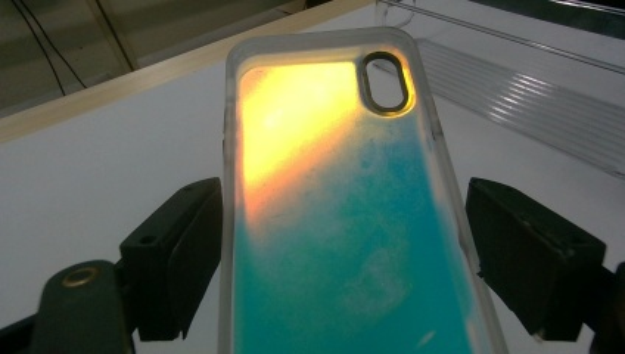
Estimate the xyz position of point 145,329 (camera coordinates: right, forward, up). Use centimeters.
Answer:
(-3.8, 7.2, -3.5)

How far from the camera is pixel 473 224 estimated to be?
0.266 ft

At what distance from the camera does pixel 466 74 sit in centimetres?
33.6

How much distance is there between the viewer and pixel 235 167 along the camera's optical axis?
0.295ft

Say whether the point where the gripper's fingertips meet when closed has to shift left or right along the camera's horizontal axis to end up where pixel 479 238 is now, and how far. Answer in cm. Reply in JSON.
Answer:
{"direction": "right", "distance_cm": 3.1}

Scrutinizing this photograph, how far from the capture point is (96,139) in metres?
0.290

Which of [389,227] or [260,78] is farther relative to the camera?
[260,78]

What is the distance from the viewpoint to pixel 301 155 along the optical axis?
0.092m

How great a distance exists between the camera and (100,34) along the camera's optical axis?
120.0 centimetres

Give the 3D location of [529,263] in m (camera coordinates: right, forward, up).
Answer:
(0.046, 0.067, -0.018)

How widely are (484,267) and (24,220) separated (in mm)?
294

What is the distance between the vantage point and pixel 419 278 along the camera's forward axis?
78mm

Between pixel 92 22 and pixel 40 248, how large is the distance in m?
1.291

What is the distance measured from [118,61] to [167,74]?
1118 millimetres

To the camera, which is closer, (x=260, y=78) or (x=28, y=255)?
(x=260, y=78)

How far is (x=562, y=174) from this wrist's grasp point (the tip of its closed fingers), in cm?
21.5

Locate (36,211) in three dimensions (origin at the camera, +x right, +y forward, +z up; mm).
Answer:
(-205, 235, -26)

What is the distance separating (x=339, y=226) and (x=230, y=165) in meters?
0.035

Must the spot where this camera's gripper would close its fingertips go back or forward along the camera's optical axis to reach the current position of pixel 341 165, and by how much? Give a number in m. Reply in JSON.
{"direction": "back", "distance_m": 0.023}

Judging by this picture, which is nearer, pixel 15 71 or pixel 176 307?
pixel 176 307

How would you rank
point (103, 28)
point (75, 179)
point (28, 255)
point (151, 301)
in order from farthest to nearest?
1. point (103, 28)
2. point (75, 179)
3. point (28, 255)
4. point (151, 301)

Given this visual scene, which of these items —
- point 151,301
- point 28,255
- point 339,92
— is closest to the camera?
point 151,301

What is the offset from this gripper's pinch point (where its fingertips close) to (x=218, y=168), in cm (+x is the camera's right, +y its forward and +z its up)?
(-8.6, 14.6, 1.3)

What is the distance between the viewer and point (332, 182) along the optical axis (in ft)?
0.288

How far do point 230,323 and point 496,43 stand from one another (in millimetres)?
433

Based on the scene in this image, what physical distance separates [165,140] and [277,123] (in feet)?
0.734

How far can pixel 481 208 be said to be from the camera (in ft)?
0.255
